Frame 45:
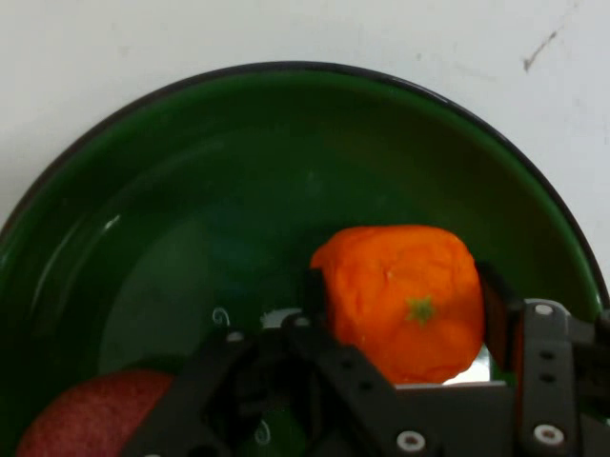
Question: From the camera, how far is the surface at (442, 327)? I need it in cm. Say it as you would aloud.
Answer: seventeen centimetres

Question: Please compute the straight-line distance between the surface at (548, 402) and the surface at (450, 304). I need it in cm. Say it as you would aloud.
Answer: seven centimetres

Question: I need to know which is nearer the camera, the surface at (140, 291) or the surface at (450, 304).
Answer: the surface at (450, 304)

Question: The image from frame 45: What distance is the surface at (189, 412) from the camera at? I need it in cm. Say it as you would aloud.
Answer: eleven centimetres

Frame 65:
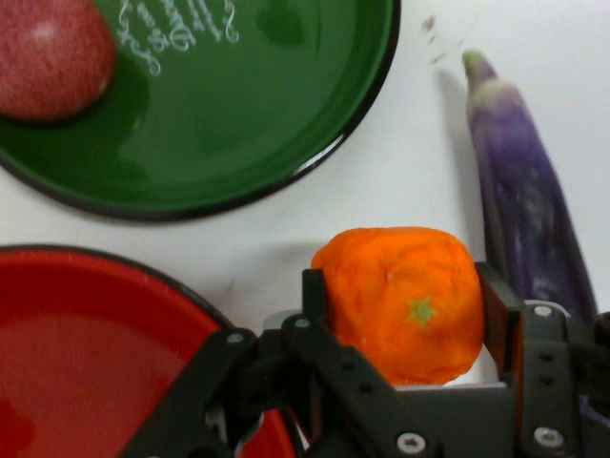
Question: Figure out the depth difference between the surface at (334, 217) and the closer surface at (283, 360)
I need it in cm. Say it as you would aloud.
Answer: sixteen centimetres

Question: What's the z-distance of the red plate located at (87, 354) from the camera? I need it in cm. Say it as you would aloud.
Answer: twenty-six centimetres

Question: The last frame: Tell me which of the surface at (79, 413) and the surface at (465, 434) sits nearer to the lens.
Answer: the surface at (465, 434)

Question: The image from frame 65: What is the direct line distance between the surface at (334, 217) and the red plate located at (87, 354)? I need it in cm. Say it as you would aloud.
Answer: fourteen centimetres

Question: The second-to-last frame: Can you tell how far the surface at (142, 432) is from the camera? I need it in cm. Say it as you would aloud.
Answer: ten centimetres

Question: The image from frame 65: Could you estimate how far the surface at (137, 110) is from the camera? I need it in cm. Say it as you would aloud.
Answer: twenty-nine centimetres

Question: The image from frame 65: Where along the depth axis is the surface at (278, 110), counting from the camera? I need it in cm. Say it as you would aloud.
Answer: twenty-nine centimetres

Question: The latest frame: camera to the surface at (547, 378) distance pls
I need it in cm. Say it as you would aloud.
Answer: eleven centimetres

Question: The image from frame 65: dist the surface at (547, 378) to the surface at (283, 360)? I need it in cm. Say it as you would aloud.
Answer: six centimetres

